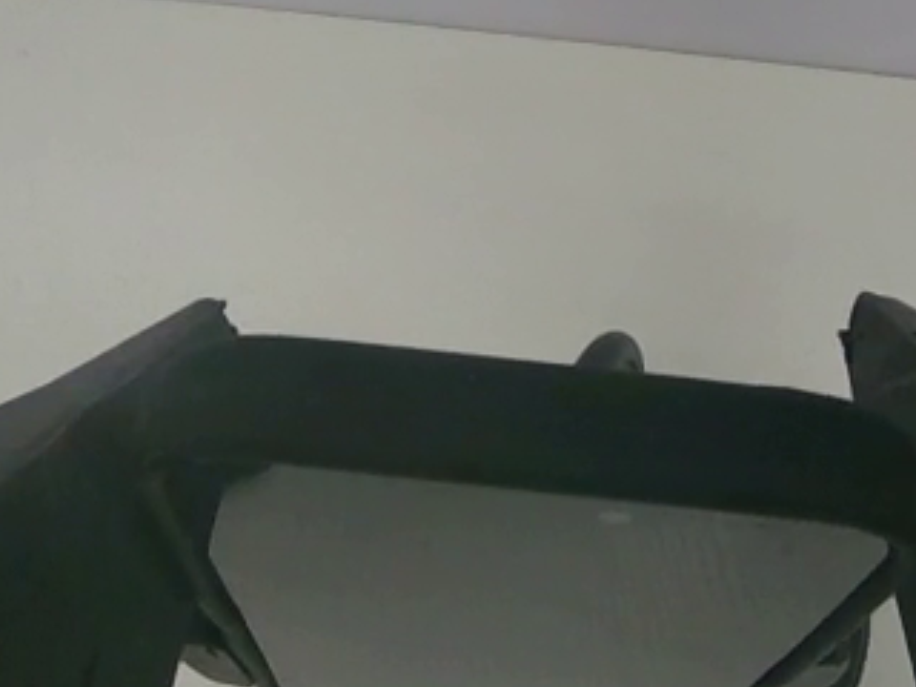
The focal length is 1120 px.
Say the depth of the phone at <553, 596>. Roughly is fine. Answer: I'd estimate 5 inches.
